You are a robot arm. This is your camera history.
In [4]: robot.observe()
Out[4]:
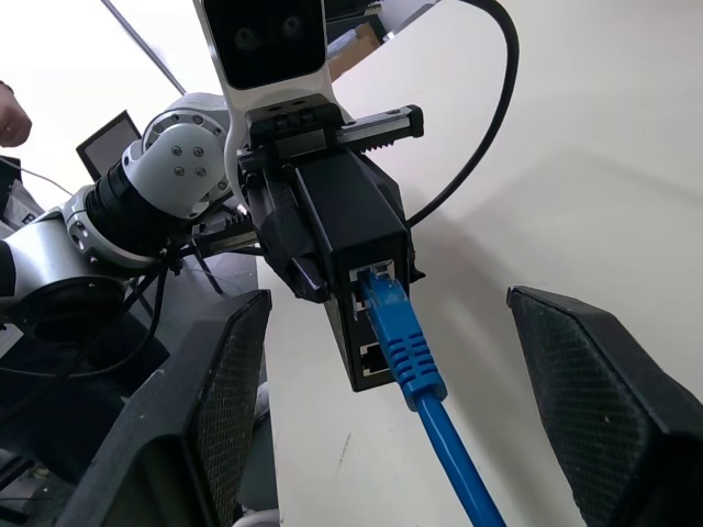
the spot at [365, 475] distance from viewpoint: 7.8 inches
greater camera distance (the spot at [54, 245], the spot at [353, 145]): the spot at [54, 245]
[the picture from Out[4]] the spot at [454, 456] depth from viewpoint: 3.2 inches
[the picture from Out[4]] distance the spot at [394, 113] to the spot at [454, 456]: 5.2 inches
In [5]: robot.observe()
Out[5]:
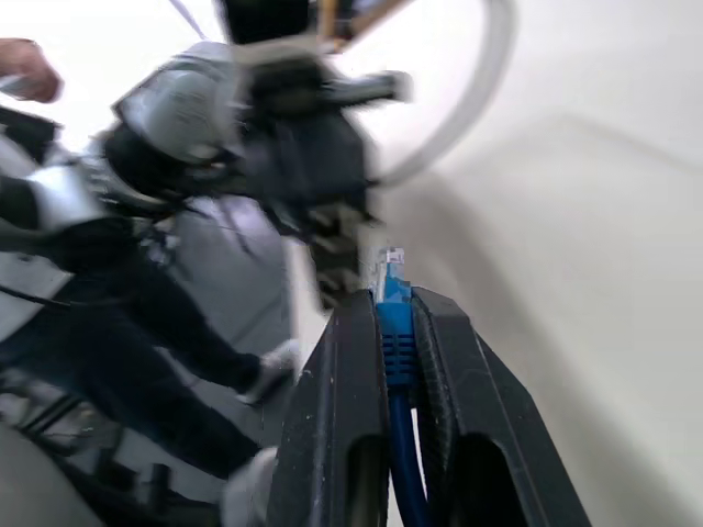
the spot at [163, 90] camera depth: 9.3 inches
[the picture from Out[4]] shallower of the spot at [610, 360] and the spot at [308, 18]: the spot at [610, 360]
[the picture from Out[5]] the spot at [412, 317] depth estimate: 3.3 inches
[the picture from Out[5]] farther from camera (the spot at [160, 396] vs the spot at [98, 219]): the spot at [160, 396]
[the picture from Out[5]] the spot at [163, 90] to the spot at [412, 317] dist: 8.6 inches
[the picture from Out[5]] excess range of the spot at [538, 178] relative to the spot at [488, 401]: 7.2 inches
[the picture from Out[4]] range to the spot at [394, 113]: 6.8 inches
